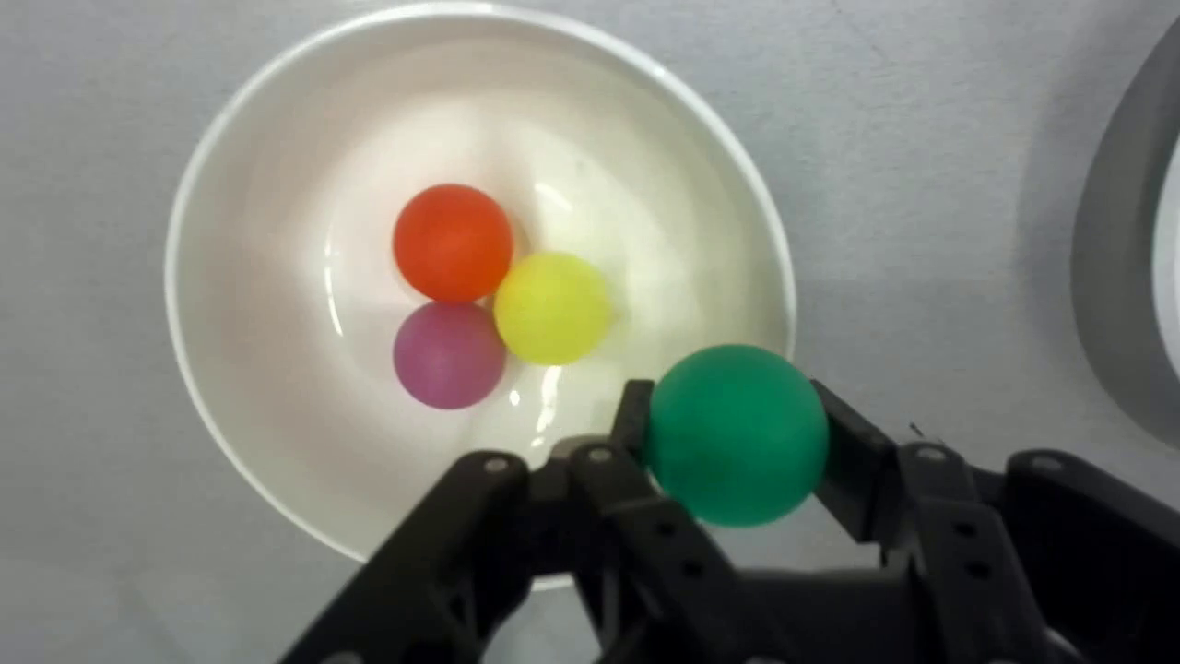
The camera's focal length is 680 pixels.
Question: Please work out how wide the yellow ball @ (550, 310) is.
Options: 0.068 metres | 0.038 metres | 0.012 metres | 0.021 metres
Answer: 0.038 metres

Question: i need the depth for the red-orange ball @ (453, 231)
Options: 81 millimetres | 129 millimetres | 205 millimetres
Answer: 205 millimetres

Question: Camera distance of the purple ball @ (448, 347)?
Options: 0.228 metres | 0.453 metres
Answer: 0.228 metres

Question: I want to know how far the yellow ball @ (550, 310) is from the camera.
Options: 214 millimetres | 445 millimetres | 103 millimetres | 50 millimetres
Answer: 214 millimetres

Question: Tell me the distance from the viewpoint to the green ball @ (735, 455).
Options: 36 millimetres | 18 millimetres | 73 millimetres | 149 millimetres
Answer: 149 millimetres

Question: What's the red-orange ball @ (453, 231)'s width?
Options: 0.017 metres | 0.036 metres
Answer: 0.036 metres

